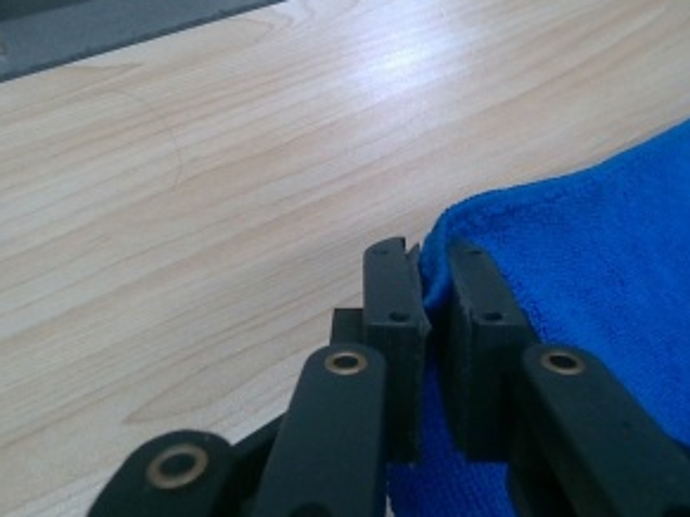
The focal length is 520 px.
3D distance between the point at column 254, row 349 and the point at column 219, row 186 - 74 millimeters
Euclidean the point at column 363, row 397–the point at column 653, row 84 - 264 millimeters
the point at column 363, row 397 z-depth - 66 millimeters
